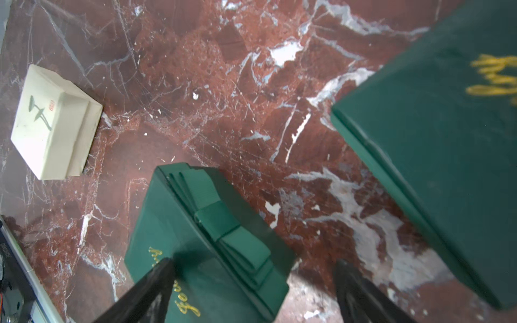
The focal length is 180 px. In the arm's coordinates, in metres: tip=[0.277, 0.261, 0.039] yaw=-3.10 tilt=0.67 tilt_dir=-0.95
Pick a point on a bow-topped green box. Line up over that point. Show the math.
Bow-topped green box: pixel (198, 224)
Going straight down, the gripper lands at: (253, 266)
Offset right in the image: about -0.019 m
Offset up in the image: about 0.023 m
Image right, in the arm's axes = (cos(yaw), sin(yaw)) = (cos(-3.10), sin(-3.10)) = (-0.999, -0.042)
Image up, in the arm's axes = (-sin(yaw), cos(yaw)) = (0.042, -0.999)
Move = offset right * image right + offset up * image up = -0.019 * (-0.999, -0.042) + 0.023 * (0.042, -0.999) = (0.020, -0.022) m
New position = tip + move = (0.277, 0.261) + (0.020, -0.022) = (0.297, 0.239) m
Length of the move = sqrt(0.020^2 + (-0.022)^2) = 0.030 m
Already lined up (within 0.02 m)? 0.030 >= 0.02, so no
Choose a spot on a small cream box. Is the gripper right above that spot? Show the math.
Small cream box: pixel (58, 115)
Going straight down, the gripper lands at: (253, 266)
Offset right in the image: about -0.198 m
Offset up in the image: about 0.096 m
Image right, in the arm's axes = (cos(yaw), sin(yaw)) = (cos(-3.10), sin(-3.10)) = (-0.999, -0.042)
Image up, in the arm's axes = (-sin(yaw), cos(yaw)) = (0.042, -0.999)
Move = offset right * image right + offset up * image up = -0.198 * (-0.999, -0.042) + 0.096 * (0.042, -0.999) = (0.202, -0.088) m
New position = tip + move = (0.277, 0.261) + (0.202, -0.088) = (0.479, 0.173) m
Length of the move = sqrt(0.202^2 + (-0.088)^2) = 0.220 m
Lined up (within 0.02 m)? 0.220 >= 0.02, so no
